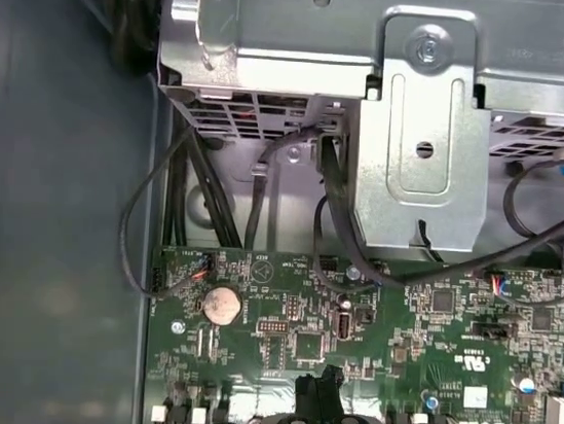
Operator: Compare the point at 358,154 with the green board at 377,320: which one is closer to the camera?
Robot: the point at 358,154
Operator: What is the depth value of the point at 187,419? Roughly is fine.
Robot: 210mm
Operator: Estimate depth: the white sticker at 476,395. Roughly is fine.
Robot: 224mm
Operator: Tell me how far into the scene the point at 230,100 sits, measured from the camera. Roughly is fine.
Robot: 165mm
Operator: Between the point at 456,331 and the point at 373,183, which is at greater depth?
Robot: the point at 456,331
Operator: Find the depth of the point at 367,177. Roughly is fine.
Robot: 146mm
